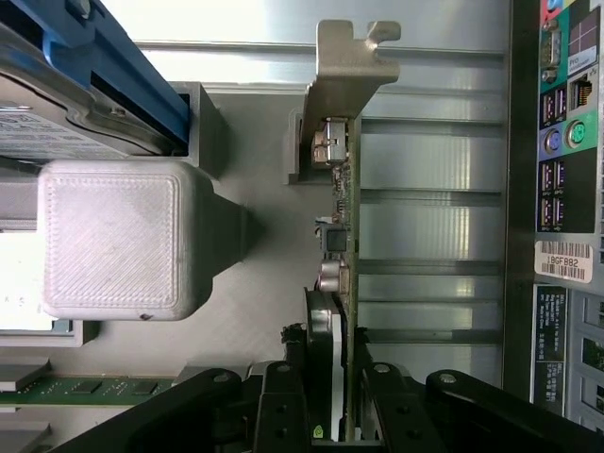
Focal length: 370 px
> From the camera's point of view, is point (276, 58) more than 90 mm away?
yes
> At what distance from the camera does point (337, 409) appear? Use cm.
12.8 cm
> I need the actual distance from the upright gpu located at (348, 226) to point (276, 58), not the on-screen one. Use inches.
5.0 in
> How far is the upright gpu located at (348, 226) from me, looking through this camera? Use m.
0.133 m
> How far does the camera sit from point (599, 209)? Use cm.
15.6 cm
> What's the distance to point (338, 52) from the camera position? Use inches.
3.4 in
